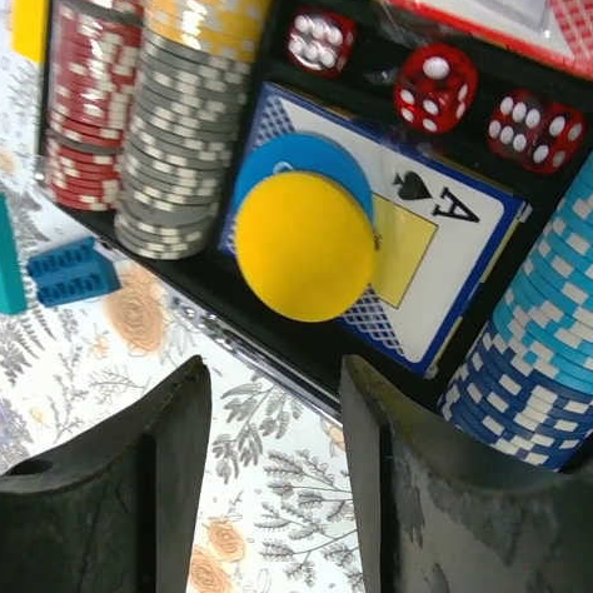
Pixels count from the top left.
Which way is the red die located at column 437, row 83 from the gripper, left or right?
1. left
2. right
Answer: 2
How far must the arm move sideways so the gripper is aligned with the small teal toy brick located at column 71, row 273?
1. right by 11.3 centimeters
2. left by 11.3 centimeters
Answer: 2
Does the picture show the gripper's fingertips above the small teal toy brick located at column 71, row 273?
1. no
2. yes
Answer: 1
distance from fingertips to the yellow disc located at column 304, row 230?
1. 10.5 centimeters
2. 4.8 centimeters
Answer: 2
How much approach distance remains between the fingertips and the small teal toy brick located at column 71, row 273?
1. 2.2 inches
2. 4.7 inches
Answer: 2
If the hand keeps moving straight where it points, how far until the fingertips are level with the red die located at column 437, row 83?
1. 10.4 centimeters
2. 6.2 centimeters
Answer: 2
